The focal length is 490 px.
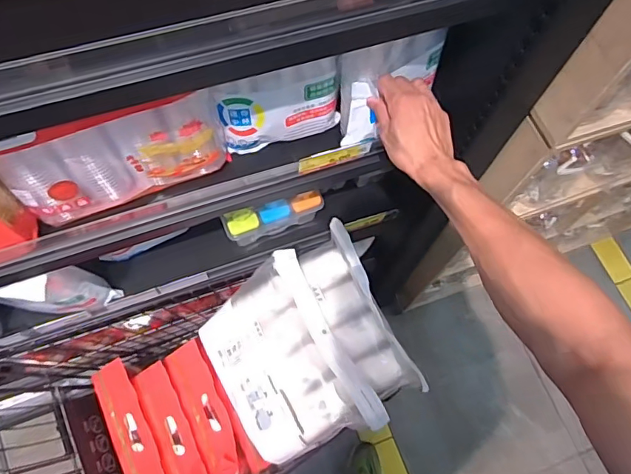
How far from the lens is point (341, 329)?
2.747ft

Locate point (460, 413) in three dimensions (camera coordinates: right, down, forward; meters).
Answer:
(0.426, 0.519, 1.428)

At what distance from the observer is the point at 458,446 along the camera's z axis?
1.42m

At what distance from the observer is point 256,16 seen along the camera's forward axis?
571 millimetres

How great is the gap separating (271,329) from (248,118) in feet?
1.20

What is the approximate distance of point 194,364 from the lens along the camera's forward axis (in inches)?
36.38

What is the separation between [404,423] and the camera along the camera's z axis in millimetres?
1436

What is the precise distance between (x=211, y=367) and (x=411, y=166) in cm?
55.8

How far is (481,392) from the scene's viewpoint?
4.656 feet

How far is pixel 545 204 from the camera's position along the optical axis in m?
0.97

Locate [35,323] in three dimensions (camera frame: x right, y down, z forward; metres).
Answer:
(-0.512, 0.158, 0.891)

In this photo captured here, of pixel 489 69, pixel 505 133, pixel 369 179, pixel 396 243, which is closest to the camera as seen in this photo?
pixel 489 69

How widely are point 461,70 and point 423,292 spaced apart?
32.83 inches

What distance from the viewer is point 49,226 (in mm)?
642

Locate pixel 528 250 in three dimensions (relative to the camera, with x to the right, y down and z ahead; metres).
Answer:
(0.199, 0.013, 0.455)

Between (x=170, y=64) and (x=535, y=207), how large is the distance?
74.2cm

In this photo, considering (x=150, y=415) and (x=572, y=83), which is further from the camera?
(x=150, y=415)

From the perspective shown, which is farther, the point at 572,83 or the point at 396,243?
the point at 396,243

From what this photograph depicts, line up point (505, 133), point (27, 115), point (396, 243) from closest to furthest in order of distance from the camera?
point (27, 115), point (505, 133), point (396, 243)

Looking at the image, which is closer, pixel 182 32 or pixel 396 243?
pixel 182 32

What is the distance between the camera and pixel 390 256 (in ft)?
4.57

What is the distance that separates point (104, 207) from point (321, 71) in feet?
1.13

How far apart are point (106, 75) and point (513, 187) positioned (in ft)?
1.98
